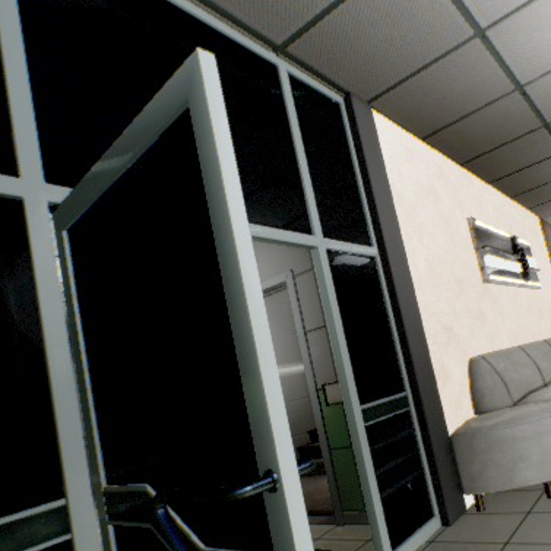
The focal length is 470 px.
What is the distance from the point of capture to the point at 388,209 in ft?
11.9

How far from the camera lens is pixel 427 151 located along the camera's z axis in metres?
4.74

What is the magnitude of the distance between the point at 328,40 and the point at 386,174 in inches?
42.5

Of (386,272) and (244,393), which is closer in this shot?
(244,393)

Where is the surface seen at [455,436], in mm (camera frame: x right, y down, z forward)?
(1329, 1188, 3172)

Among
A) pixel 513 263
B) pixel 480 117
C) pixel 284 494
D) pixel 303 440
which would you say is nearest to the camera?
pixel 284 494

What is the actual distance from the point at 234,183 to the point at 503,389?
3.46 m

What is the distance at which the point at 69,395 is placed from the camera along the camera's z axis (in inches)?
65.7

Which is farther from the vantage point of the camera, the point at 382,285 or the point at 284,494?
the point at 382,285

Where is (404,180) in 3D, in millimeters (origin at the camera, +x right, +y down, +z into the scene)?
(1157, -820, 4093)

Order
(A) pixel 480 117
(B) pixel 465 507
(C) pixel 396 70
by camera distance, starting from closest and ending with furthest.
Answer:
1. (B) pixel 465 507
2. (C) pixel 396 70
3. (A) pixel 480 117

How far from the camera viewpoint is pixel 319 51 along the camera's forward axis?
3274 millimetres

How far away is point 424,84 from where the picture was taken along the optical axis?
3754 mm

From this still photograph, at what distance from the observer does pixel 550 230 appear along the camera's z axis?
342 inches

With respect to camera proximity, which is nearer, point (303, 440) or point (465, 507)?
point (465, 507)

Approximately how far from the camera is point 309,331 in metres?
3.95

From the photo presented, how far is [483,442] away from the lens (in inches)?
120

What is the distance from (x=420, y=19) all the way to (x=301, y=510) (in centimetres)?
315

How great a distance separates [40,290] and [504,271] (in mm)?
5182

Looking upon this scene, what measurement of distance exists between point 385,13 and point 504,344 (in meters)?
3.54

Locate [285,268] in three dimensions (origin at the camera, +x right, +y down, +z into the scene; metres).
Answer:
(0.12, -0.04, 4.18)

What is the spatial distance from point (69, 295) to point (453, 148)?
429 centimetres

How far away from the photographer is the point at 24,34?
206 cm
